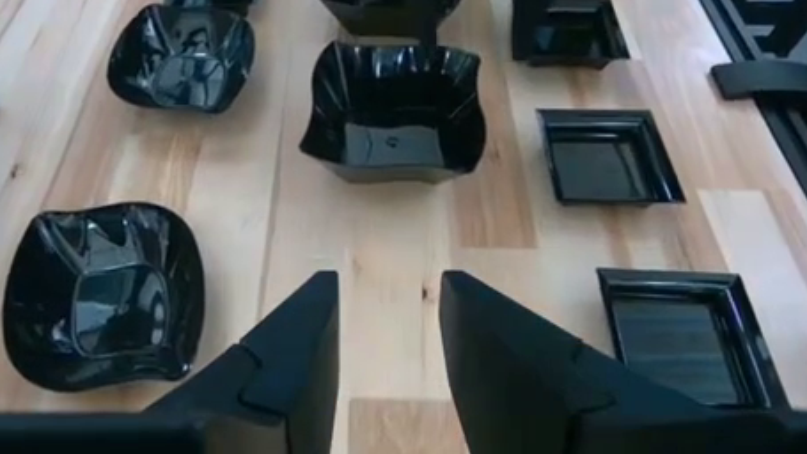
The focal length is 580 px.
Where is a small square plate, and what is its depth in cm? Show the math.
Location: (607, 153)
Endpoints: (547, 157), (667, 157)
Size in pixels = 667 - 547 = 120 px
Actual size ≈ 6.1 cm
Distance from the camera = focal length × actual size / size in pixels = 580 × 6.1 / 120 = 29.5 cm
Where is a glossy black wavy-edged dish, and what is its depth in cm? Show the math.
Location: (101, 309)
Endpoints: (4, 308), (203, 285)
Size in pixels = √((203 - 4)² + (308 - 285)²) = 200 px
Actual size ≈ 8.3 cm
Distance from the camera = focal length × actual size / size in pixels = 580 × 8.3 / 200 = 24.1 cm
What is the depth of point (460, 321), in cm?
9.2
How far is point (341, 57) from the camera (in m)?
0.318
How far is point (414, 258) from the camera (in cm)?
27.9
